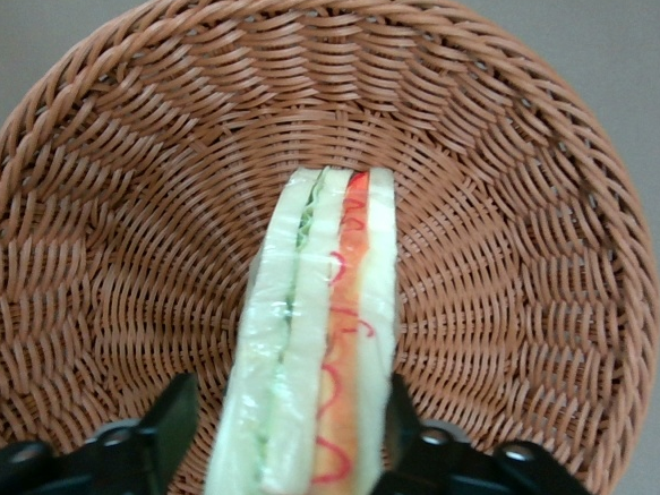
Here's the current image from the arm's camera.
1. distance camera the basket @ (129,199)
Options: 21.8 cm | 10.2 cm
21.8 cm
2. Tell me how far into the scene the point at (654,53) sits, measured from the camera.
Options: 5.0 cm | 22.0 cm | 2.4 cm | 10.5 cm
22.0 cm
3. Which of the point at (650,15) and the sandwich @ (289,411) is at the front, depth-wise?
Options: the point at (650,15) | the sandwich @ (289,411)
the sandwich @ (289,411)
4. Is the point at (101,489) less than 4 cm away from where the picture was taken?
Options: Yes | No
No
